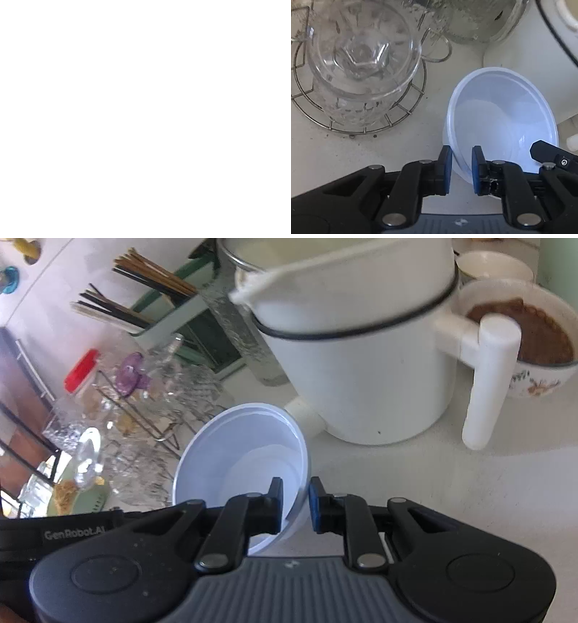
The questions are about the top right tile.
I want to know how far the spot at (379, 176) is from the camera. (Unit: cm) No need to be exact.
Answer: 9 cm
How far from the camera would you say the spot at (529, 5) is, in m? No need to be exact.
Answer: 0.23 m
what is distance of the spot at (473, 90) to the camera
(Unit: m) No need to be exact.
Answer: 0.19 m
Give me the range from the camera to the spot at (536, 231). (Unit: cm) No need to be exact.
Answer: 5 cm
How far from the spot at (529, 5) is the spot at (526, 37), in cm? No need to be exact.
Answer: 4 cm
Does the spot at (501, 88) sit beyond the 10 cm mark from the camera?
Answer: Yes
